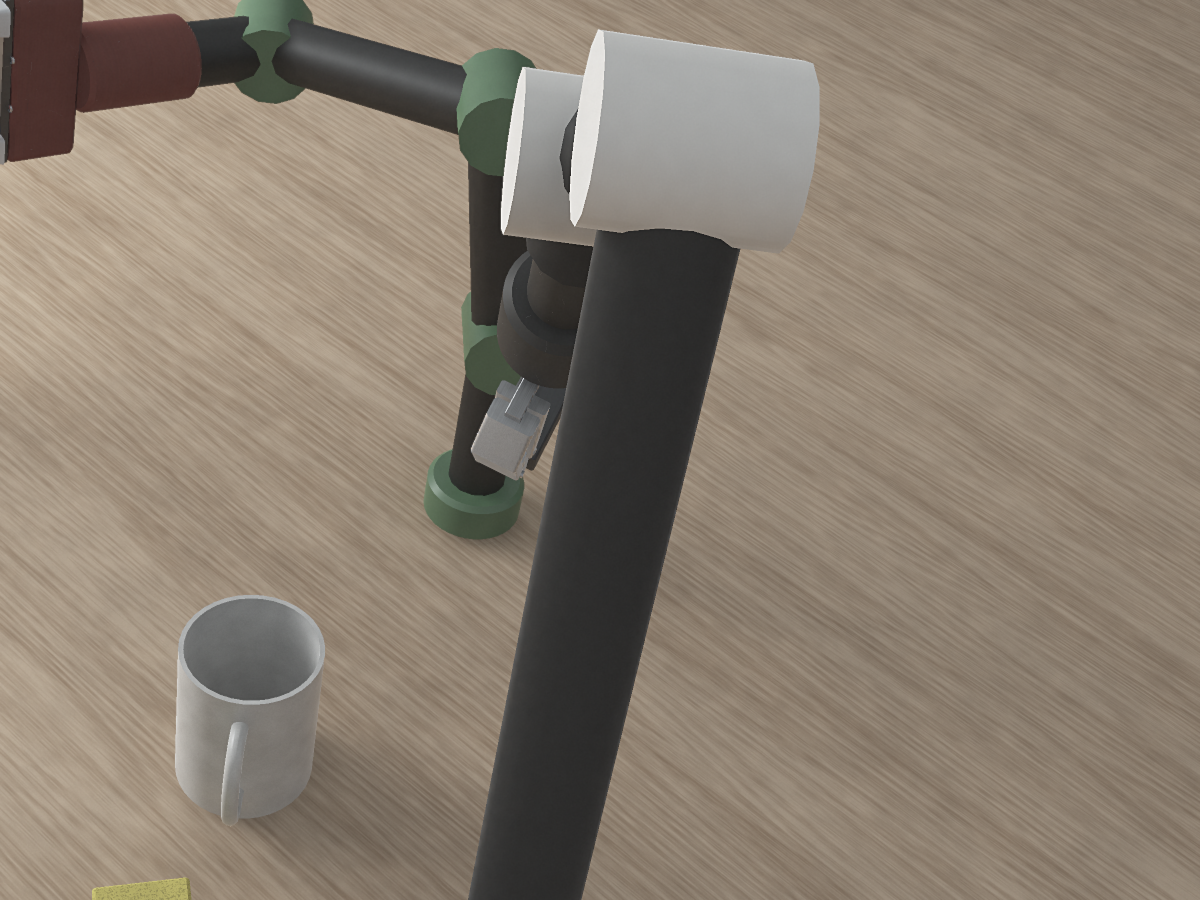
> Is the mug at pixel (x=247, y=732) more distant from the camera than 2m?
No.
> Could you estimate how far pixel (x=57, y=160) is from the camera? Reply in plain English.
Seen from the camera, pixel (x=57, y=160) lies at a depth of 1.534m.
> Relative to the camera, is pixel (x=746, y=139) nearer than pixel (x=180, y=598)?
Yes.
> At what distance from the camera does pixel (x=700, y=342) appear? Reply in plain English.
In this image, the depth of pixel (x=700, y=342) is roughly 0.614m.
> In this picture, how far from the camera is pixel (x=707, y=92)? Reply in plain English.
The camera is separated from pixel (x=707, y=92) by 0.561m.
